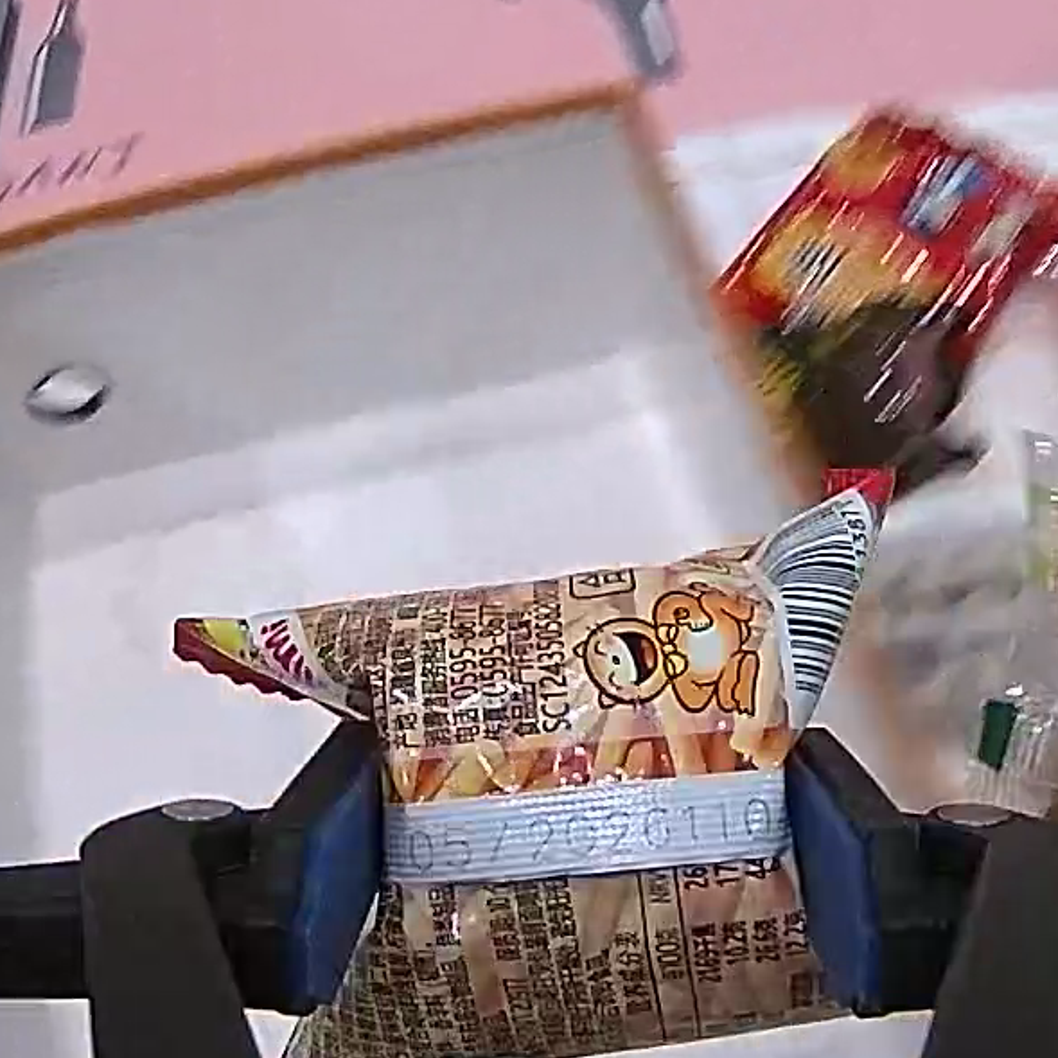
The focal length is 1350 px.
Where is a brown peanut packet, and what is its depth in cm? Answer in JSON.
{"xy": [586, 744], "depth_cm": 13.7}
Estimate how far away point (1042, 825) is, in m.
0.10
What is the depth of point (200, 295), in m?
0.37
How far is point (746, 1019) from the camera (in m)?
0.14
